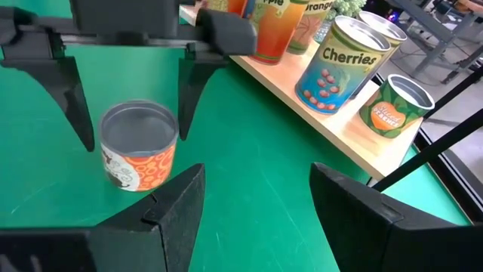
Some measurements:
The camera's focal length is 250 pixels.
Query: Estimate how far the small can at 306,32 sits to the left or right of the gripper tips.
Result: 8.8 cm right.
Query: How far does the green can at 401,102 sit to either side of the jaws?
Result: Approximately 17.9 cm right.
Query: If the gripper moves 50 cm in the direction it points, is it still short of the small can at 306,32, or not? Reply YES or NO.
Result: NO
